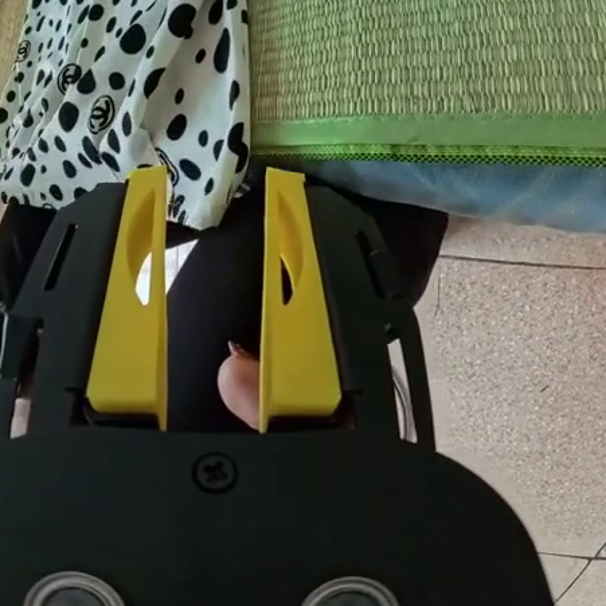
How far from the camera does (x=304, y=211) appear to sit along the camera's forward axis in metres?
0.098

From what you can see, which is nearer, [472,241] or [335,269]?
[335,269]

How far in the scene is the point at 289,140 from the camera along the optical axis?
0.581ft

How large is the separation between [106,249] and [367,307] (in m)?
0.061

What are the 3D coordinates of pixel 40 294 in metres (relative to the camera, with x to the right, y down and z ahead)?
(-0.055, 0.002, 0.069)

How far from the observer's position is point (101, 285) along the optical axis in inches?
2.89

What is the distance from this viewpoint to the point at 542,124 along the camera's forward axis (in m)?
0.123

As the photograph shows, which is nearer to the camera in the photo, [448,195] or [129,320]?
[129,320]

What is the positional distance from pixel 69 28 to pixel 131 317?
0.419m

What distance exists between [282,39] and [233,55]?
0.030m

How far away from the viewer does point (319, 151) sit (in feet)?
0.563

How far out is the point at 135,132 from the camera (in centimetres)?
19.8

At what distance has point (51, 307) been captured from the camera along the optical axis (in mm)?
68

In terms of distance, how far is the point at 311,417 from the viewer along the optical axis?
71 millimetres

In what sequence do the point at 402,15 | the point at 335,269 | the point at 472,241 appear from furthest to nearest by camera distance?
1. the point at 472,241
2. the point at 402,15
3. the point at 335,269

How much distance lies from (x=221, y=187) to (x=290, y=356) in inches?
5.40

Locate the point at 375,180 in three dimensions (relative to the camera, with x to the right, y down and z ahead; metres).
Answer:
(0.038, -0.058, 0.181)

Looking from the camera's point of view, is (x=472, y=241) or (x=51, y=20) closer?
(x=51, y=20)

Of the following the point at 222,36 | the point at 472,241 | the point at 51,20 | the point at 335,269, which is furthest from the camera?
the point at 472,241

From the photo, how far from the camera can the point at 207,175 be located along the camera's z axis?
0.189 meters

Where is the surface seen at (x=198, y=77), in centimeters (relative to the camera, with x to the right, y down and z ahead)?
(-5.7, -12.7, 18.1)

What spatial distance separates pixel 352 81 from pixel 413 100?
31 mm

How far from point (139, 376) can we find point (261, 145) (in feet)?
0.510
